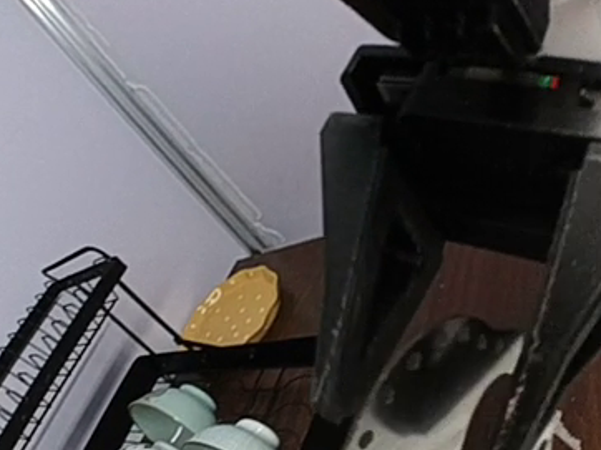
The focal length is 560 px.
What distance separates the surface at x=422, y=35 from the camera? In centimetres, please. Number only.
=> 10.8
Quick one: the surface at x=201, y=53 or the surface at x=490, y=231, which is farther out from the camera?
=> surface at x=201, y=53
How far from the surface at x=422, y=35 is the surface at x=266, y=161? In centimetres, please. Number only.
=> 79.1
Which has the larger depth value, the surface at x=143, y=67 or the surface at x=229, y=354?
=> surface at x=143, y=67
